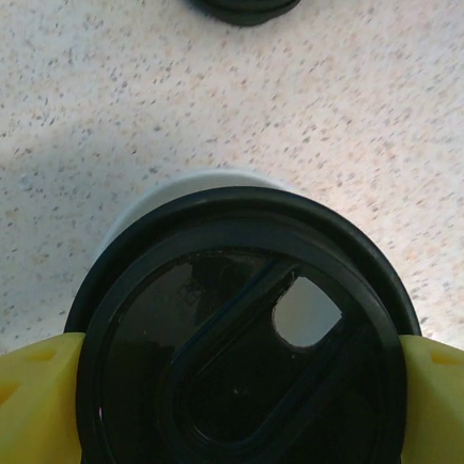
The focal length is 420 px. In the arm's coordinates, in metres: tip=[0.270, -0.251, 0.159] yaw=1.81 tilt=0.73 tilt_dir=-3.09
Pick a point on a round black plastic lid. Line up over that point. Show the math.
Round black plastic lid: at (235, 369)
Where the gripper would land: (240, 359)
Gap right in the picture ≈ -0.001 m
Gap up in the picture ≈ -0.002 m
Picture right, in the arm's axes = (cos(yaw), sin(yaw)) = (cos(1.81), sin(1.81)) = (-0.237, 0.972)
Picture up, in the arm's axes = (-sin(yaw), cos(yaw)) = (-0.972, -0.237)
Move = gap right × picture right + gap up × picture up = -0.001 × (-0.237, 0.972) + (-0.002) × (-0.972, -0.237) = (0.002, 0.000) m
Target = tip + move = (0.270, -0.251) + (0.002, 0.000) = (0.272, -0.251) m
Length of the move = √(0.002² + 0.000²) = 0.002 m
Lined up before moving (within 0.02 m)? 0.002 < 0.02, so yes
